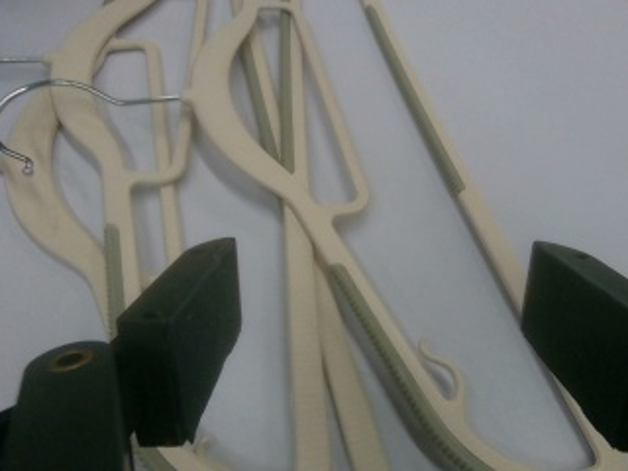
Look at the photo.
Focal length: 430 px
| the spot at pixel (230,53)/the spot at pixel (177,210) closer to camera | the spot at pixel (177,210) |
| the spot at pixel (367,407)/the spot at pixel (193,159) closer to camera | the spot at pixel (367,407) |
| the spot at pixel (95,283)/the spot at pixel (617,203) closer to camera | the spot at pixel (95,283) |
